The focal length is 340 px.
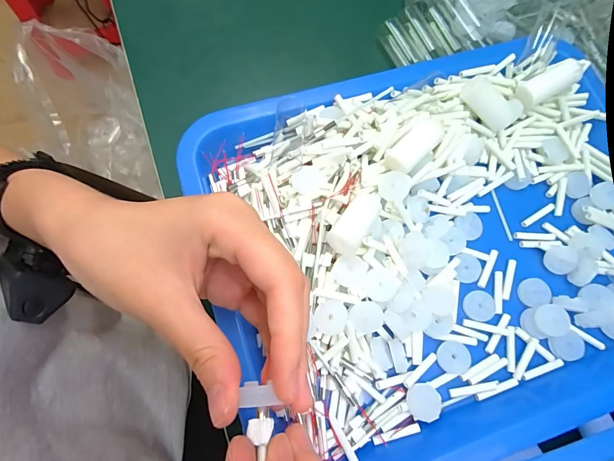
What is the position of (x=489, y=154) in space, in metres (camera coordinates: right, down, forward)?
(0.144, -0.060, 0.268)

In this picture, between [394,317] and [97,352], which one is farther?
[97,352]

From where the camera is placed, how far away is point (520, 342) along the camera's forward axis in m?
0.24

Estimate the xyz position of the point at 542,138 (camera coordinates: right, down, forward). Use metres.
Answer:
(0.188, -0.074, 0.272)

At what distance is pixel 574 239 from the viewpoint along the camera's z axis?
254 mm

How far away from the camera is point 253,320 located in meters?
0.17

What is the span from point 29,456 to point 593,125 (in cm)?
45.8

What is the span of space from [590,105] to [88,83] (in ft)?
3.00

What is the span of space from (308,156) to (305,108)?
3.9 centimetres

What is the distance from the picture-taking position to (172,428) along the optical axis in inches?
14.96

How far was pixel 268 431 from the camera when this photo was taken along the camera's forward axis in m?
0.12

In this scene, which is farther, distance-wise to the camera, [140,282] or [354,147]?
[354,147]

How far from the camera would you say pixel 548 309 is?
23.2cm

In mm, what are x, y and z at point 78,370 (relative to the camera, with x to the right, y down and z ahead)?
(-191, 116, 284)

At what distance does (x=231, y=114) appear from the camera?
0.794 feet

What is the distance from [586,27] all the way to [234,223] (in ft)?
1.18

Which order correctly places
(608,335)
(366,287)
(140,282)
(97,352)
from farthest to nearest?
1. (97,352)
2. (608,335)
3. (366,287)
4. (140,282)

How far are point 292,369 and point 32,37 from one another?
80.2 cm

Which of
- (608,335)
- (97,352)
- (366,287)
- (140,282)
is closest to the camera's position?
(140,282)

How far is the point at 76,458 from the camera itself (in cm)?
24.0

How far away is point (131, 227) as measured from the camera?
144 millimetres

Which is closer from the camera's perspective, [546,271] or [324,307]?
[324,307]

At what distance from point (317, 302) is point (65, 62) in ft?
2.72
